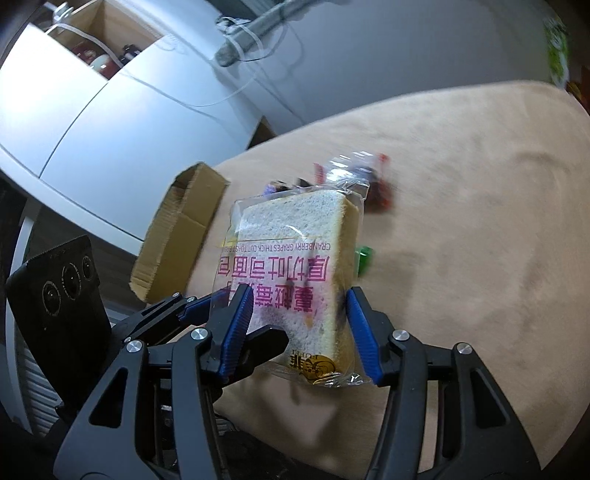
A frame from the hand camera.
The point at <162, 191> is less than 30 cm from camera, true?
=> No
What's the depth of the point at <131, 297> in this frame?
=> The depth is 50.8 cm.
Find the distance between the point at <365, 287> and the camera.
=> It's roughly 17.0 cm from the lens.
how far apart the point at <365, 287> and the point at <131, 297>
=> Around 64.7 cm, point to point.
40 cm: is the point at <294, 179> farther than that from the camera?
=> No
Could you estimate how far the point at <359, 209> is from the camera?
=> 12.7 cm or so.
